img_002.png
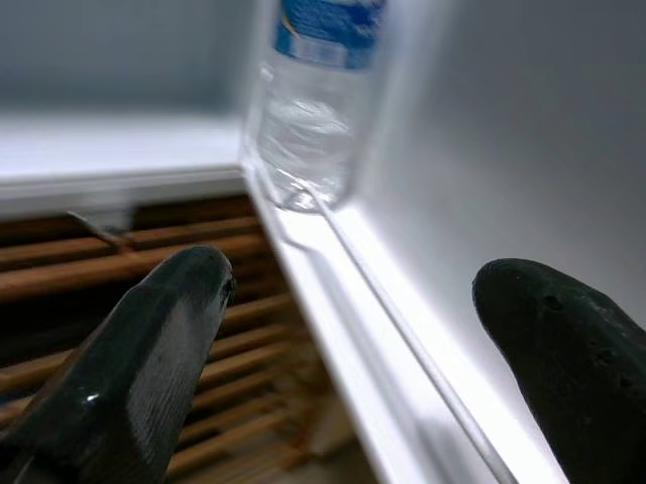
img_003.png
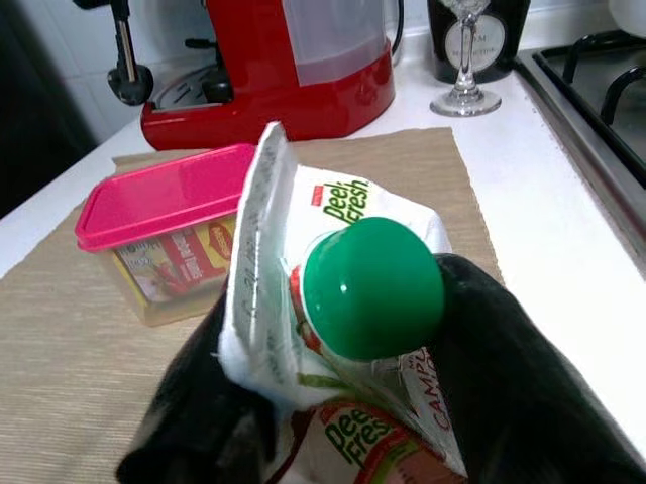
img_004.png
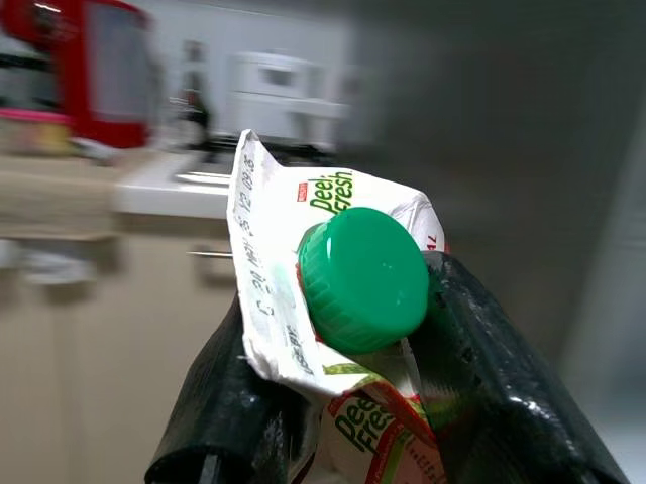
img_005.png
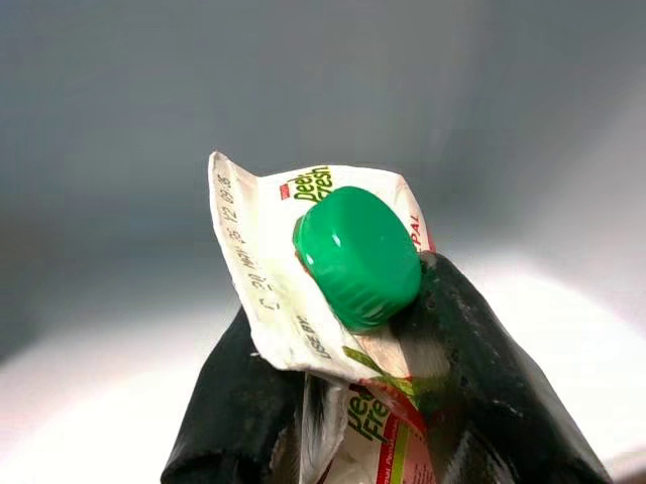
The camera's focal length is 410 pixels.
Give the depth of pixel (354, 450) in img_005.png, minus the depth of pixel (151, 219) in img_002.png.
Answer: -27.2 cm
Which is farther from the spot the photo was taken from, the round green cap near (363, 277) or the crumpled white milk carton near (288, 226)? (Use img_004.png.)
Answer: the crumpled white milk carton
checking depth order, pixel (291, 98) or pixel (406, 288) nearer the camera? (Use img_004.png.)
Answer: pixel (406, 288)
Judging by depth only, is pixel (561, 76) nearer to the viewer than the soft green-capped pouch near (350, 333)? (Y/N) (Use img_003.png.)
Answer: N
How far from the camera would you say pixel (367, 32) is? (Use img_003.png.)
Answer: 35.8 cm
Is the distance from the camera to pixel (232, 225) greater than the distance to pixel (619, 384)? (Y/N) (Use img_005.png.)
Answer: N
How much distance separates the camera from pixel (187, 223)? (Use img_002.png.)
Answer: 37.3 cm
